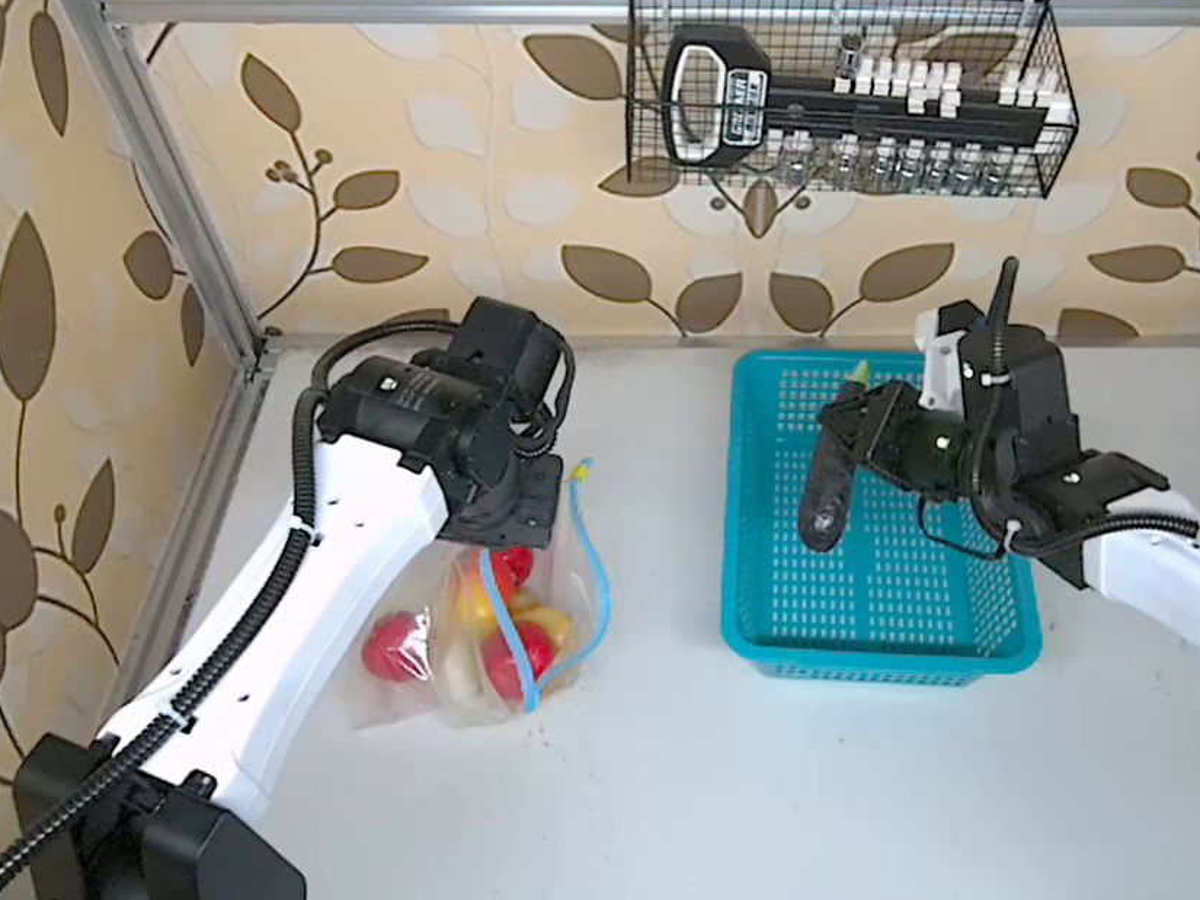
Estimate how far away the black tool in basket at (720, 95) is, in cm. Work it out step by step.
Real size ≈ 11.5 cm
Opposite edges: (720, 23), (720, 167)
Apparent size = 167 - 23 = 144 px
Focal length ≈ 1070 px
Depth = focal length × real size / apparent size = 1070 × 11.5 / 144 = 85.5 cm
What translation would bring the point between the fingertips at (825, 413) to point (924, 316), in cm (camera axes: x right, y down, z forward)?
7.0, -7.3, -5.2
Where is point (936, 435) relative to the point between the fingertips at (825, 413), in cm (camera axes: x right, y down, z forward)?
6.3, 2.0, -11.9
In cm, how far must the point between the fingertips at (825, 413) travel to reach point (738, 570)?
15.4
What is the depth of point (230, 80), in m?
1.015
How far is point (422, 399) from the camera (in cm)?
54.4
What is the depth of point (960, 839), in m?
0.886
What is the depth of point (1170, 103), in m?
1.026
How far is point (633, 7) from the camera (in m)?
0.916
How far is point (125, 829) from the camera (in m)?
0.482
